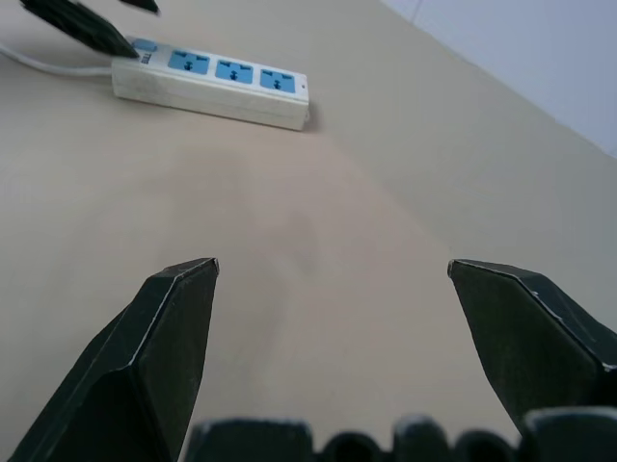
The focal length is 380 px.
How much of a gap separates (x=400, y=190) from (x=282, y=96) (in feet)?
0.472

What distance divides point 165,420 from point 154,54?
0.356 metres

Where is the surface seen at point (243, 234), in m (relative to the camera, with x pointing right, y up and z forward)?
(-0.044, -0.003, 0.279)

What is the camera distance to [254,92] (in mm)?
354

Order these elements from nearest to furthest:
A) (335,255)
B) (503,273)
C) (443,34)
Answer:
(503,273)
(335,255)
(443,34)

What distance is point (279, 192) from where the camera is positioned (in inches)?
12.57

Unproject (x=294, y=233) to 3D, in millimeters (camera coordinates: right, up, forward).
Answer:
(-7, -2, 294)

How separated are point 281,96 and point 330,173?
0.288 feet

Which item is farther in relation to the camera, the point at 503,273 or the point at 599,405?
the point at 503,273

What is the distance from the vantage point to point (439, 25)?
621 mm

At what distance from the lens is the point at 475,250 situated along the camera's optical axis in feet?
1.097

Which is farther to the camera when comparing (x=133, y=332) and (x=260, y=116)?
(x=260, y=116)

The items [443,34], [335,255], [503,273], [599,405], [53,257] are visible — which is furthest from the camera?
[443,34]

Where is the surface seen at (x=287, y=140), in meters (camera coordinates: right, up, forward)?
(-0.016, 0.089, 0.374)

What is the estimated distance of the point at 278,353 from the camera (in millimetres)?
223

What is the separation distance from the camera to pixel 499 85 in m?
0.596

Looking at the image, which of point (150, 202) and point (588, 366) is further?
point (150, 202)

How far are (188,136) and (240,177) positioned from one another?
0.065 metres

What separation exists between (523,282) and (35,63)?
0.414m

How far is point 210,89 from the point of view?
347mm

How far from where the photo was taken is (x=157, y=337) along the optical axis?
0.064 meters

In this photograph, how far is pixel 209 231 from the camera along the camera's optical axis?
273mm

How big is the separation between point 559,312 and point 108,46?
1.205 ft
